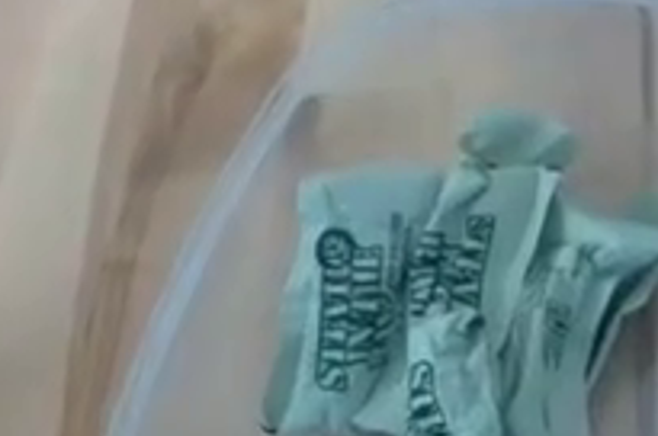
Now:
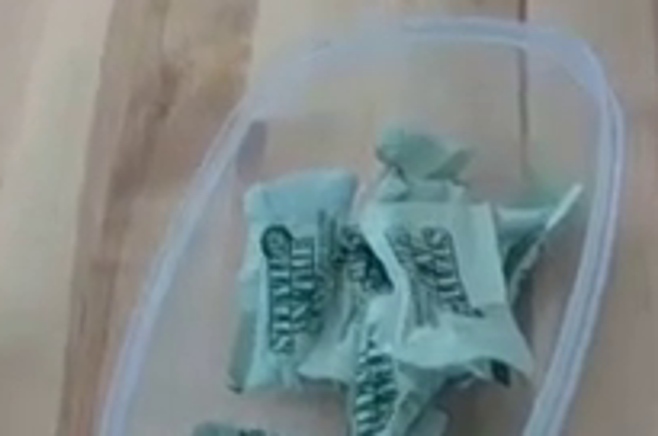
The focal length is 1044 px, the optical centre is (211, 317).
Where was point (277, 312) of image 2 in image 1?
[329, 337]
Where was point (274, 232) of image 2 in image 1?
[333, 236]
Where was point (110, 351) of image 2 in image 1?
[119, 372]
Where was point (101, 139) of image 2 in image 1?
[122, 113]
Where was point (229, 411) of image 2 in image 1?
out of view
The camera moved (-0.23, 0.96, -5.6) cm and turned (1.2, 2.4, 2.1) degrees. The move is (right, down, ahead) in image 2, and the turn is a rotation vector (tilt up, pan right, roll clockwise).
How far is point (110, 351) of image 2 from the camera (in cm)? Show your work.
Same point in image 1: (119, 372)
Lens distortion: small
Corrected for the turn = (119, 372) rotated by (-1.2, -2.4, -2.1) degrees = (77, 398)
Shift in y = 398 - 351 = 47 px
Pixels from centre = 398 - 317 = 81 px
Depth = (focal length · move down - pixels from centre · move ahead) / shift = (1044 · 0.96 - 81 · (-5.6)) / 47 = (1002.24 - (-453.6)) / 47 = 1455.84 / 47 = 31.0 cm
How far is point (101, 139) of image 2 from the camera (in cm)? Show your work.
Same point in image 1: (122, 113)
Lens distortion: small
Corrected for the turn = (122, 113) rotated by (-1.2, -2.4, -2.1) degrees = (71, 139)
Shift in x = 71 - 101 = -30 px
Pixels from centre = 71 - 211 = -140 px
Depth = (focal length · move right - pixels from centre · move ahead) / shift = (1044 · (-0.23) - (-140) · (-5.6)) / (-30) = (-240.12 - 784) / (-30) = -1024.12 / (-30) = 34.1 cm
